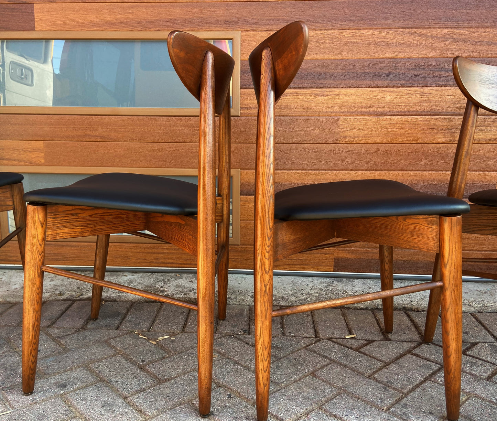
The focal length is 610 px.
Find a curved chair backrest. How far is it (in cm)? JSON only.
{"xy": [193, 62], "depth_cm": 120.8}
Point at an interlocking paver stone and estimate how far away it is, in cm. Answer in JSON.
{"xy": [358, 385], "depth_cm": 141.2}
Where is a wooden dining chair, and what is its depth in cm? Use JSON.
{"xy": [147, 213], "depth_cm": 140.5}
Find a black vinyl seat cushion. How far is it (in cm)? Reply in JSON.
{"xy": [360, 201], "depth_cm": 122.6}
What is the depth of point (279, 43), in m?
1.18
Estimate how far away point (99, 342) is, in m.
1.61
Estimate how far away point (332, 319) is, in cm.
178.7
